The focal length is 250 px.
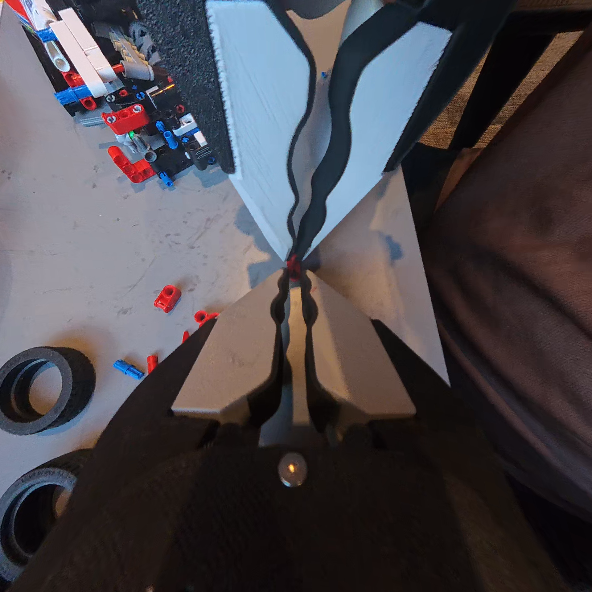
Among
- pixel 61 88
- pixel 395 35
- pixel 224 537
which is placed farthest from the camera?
pixel 61 88

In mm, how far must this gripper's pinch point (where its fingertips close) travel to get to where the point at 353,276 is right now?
36

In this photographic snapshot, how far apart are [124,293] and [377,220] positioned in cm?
16.6

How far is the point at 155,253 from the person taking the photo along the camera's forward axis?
15.8 cm

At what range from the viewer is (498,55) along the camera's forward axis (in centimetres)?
27.0

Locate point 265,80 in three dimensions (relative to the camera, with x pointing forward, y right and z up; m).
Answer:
(0.067, -0.008, 0.058)

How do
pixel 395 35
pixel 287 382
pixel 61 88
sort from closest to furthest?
pixel 395 35 < pixel 287 382 < pixel 61 88

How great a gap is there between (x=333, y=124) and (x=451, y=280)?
0.152 metres

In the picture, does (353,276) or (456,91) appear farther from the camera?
(353,276)

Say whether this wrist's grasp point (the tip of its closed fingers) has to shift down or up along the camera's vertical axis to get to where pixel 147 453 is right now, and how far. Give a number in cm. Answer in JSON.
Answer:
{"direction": "down", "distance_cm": 5.0}

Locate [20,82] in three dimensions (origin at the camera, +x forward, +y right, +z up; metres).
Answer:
(0.190, -0.211, 0.163)

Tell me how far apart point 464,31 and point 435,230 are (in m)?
0.169

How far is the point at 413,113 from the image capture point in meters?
0.081

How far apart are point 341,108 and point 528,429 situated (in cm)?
20.4

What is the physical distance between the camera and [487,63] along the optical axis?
285 mm

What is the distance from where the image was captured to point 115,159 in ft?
0.485

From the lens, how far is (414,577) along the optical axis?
1.49 inches

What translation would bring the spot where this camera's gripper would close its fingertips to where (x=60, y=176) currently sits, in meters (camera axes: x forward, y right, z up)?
(0.019, -0.162, 0.067)

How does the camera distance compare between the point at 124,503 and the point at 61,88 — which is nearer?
the point at 124,503

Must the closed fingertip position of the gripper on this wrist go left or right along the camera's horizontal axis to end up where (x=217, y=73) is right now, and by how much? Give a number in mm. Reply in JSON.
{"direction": "left", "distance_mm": 20}

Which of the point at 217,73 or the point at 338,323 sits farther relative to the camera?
the point at 338,323

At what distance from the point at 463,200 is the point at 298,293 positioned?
0.153 metres

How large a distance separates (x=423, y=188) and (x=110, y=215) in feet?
0.940

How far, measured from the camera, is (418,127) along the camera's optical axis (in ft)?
0.280

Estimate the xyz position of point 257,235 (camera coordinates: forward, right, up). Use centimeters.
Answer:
(16.2, -2.5, 3.9)

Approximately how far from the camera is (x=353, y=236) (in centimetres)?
16.1

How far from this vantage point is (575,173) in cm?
13.1
